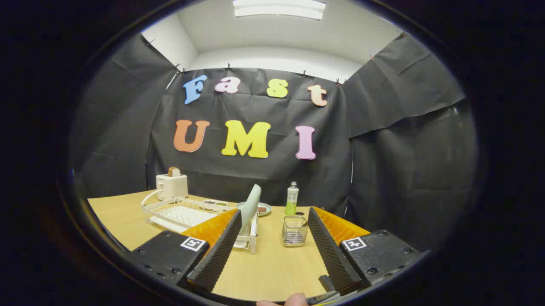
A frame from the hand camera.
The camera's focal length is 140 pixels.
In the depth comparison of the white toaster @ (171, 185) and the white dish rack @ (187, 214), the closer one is the white dish rack.
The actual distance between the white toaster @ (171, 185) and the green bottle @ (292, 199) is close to 67.0 cm.
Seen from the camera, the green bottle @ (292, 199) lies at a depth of 70.7 cm.
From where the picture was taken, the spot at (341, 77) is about 124.7 cm away.
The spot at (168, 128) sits 91.1 cm from the camera.
